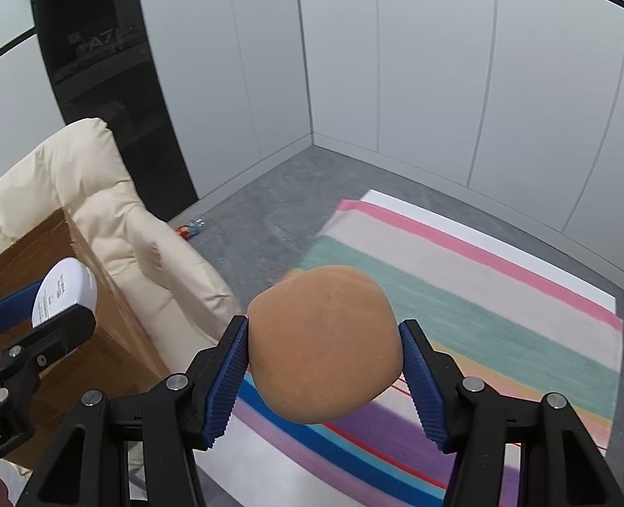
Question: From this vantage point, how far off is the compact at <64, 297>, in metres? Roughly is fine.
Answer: 0.12 metres

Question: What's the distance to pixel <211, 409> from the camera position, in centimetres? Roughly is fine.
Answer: 7 centimetres

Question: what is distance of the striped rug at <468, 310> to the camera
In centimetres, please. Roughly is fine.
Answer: 39 centimetres

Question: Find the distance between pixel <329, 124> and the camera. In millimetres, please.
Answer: 1507 millimetres

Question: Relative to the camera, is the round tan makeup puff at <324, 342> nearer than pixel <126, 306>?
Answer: yes

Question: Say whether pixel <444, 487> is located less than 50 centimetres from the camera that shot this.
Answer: yes

